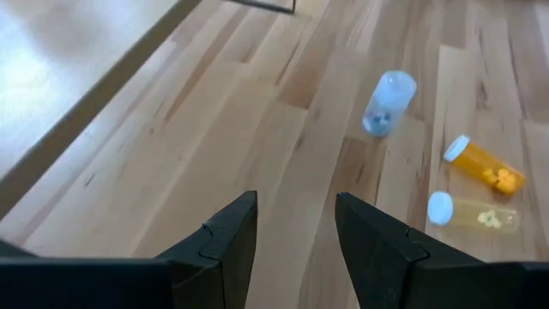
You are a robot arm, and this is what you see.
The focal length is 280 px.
> Relative to my fingertips, how far to the side is the white cap @ (x=441, y=204)? [mm]
127 millimetres to the right
> Which direction and how far sideways to align the fingertips with the yellow bottle @ (x=467, y=157)? [mm]
168 millimetres to the right
> Give me the range from the camera to the white cap @ (x=441, y=204). [mm]
230 millimetres
> How far ahead of the fingertips is the yellow bottle @ (x=467, y=157), measured along the gripper's pointing direction? [mm]
145 millimetres
